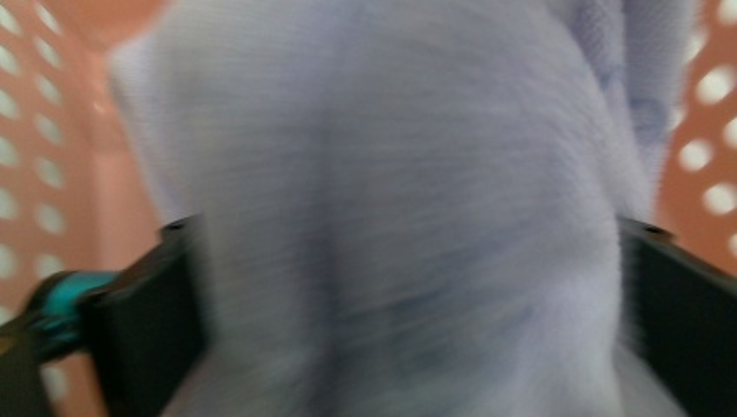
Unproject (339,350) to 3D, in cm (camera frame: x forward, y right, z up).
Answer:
(8.3, -0.6, -3.1)

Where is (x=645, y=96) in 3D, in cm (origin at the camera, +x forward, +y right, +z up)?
(10.4, 7.7, 3.1)

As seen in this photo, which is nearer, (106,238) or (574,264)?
(574,264)

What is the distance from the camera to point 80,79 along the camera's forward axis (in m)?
0.146

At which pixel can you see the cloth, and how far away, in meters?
[391,174], 0.085 meters

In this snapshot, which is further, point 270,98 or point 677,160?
point 677,160

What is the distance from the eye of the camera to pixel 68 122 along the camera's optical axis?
136 millimetres

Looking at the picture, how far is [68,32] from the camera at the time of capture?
5.87 inches

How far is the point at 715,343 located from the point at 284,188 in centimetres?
9.0

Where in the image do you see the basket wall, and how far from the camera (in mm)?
[708,186], 136 mm

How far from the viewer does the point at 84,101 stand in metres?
0.143

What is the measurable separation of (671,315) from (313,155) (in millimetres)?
83

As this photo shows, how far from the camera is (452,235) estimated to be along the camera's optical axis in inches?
3.29

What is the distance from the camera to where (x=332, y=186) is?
0.285ft

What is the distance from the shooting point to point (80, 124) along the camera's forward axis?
14.0 centimetres

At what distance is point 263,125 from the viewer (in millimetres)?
88

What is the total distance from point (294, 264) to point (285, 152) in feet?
0.085

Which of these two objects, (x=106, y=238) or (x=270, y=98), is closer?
(x=270, y=98)

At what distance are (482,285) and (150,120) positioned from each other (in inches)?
3.72
